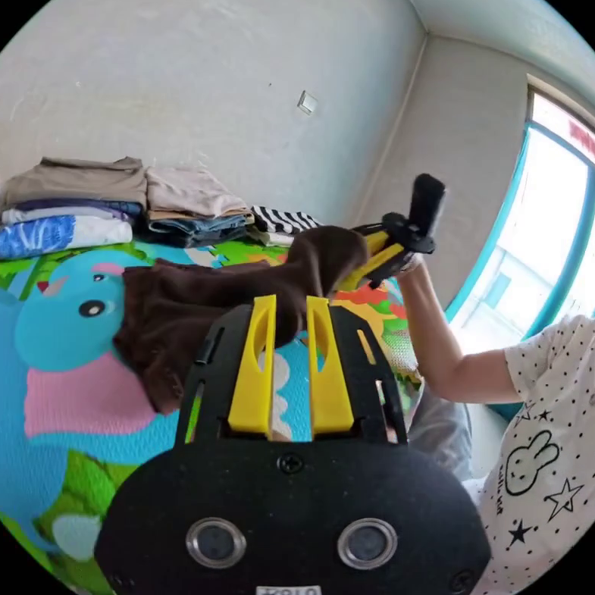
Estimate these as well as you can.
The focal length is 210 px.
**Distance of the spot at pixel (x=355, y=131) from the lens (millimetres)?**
1472 millimetres.

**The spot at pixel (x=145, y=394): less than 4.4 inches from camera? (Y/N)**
N.

